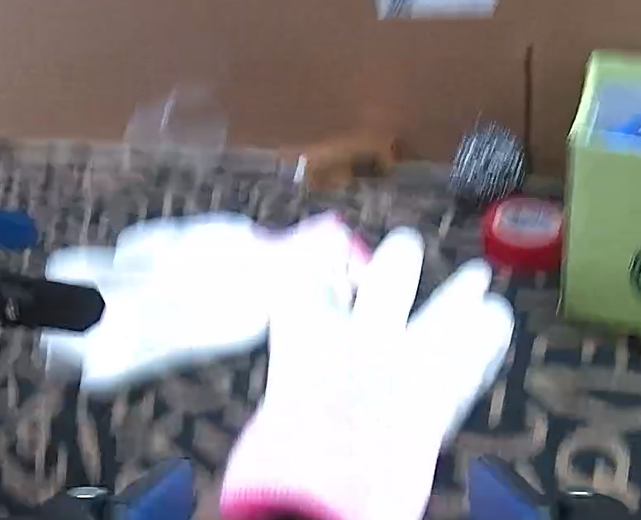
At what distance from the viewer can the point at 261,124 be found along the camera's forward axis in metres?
0.509

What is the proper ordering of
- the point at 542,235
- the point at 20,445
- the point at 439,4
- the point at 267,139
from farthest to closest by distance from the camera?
the point at 267,139 > the point at 439,4 > the point at 542,235 > the point at 20,445

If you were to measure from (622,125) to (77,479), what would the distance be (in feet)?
1.156

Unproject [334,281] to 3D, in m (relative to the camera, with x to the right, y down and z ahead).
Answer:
(0.007, 0.011, 0.320)

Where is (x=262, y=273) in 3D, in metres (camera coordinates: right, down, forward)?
(-0.032, 0.007, 0.339)

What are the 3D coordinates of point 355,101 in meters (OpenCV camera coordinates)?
(0.026, -0.122, 0.460)

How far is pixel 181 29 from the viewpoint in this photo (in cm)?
50.1

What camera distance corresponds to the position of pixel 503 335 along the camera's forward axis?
0.262 metres

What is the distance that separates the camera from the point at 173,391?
0.268m

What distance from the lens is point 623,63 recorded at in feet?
1.126

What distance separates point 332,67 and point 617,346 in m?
0.303

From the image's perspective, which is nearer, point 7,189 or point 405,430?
point 405,430

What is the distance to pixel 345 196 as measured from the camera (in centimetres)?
43.2

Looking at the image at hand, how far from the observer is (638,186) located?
22.6 centimetres

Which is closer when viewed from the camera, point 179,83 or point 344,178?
point 344,178

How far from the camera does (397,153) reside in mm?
462

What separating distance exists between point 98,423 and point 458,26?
1.105ft

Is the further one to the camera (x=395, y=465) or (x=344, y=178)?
(x=344, y=178)

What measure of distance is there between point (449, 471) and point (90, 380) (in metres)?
0.173

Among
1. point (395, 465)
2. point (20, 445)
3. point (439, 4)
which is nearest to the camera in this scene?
point (395, 465)

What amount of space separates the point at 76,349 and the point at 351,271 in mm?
151

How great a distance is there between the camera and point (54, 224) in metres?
0.462

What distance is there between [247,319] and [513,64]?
0.824ft
